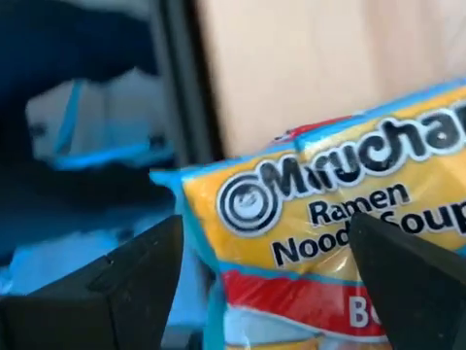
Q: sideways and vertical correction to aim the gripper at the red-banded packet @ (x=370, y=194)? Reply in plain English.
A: 2.9 cm to the right and 1.6 cm up, then it's aligned.
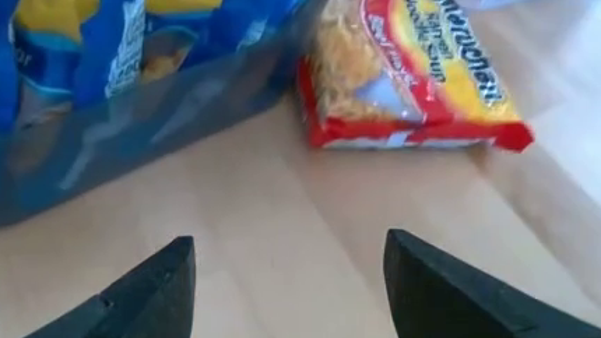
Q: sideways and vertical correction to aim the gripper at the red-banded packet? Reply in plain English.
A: 7.2 cm to the right and 3.1 cm up, then it's aligned.
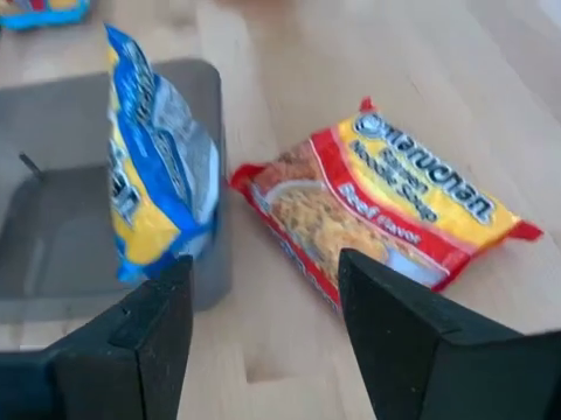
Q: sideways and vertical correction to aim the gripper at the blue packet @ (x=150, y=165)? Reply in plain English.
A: 4.1 cm to the left and 1.8 cm up, then it's aligned.
